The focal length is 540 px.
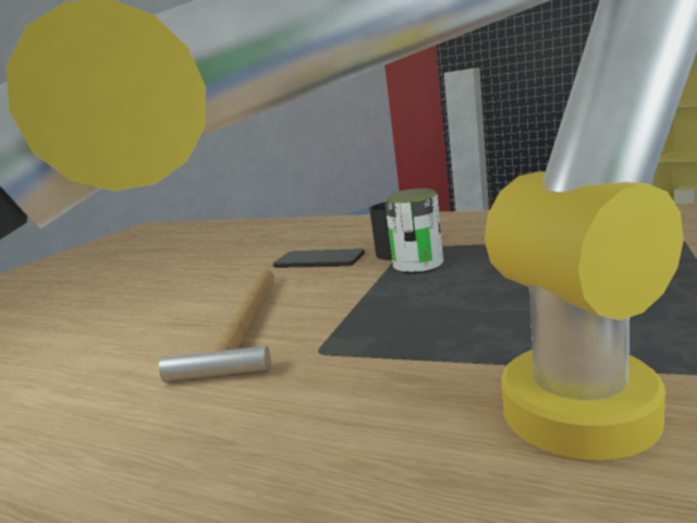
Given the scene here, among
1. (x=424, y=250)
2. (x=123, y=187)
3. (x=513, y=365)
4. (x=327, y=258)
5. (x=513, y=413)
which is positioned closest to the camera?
(x=123, y=187)

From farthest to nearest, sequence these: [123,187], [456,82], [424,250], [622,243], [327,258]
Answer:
[456,82] > [327,258] > [424,250] > [622,243] > [123,187]

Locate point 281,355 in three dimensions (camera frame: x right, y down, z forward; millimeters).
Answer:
(-73, 102, 581)

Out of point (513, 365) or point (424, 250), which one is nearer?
point (513, 365)

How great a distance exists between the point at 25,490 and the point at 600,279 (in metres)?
0.450

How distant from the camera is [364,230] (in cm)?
105.0

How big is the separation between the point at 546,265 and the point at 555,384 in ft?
0.311

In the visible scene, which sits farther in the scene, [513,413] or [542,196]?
[513,413]

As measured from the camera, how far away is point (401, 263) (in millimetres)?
769

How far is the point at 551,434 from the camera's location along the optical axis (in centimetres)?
36.5

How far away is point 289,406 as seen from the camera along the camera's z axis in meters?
0.481

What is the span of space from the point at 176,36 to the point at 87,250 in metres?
1.130

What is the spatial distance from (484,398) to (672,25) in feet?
0.978

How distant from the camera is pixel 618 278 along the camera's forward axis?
1.072 feet

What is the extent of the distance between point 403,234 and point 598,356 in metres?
0.414

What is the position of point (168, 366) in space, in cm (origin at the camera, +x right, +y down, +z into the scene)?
(-18.4, 10.7, 54.6)

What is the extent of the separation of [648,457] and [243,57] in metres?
0.357

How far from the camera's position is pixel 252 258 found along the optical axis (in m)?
0.971

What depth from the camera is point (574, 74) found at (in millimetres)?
2553

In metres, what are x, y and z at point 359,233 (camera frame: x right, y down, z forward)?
(0.022, -0.054, 1.031)

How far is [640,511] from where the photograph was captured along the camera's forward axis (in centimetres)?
31.7

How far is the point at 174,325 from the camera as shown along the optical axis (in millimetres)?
713
